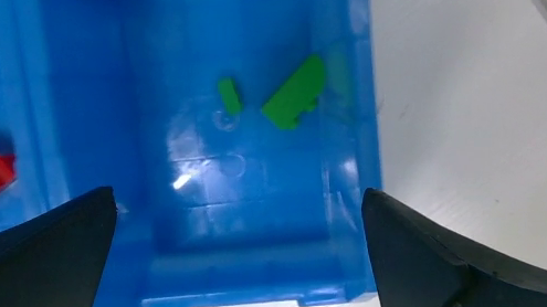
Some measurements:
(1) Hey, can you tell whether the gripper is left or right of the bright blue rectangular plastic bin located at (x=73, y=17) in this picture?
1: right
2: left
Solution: 1
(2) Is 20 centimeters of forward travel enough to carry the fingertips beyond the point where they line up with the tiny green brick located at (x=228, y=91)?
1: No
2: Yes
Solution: 2
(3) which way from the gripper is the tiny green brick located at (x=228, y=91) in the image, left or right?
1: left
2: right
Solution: 1
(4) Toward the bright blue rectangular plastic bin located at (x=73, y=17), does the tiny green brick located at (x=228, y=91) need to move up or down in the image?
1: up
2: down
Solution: 1
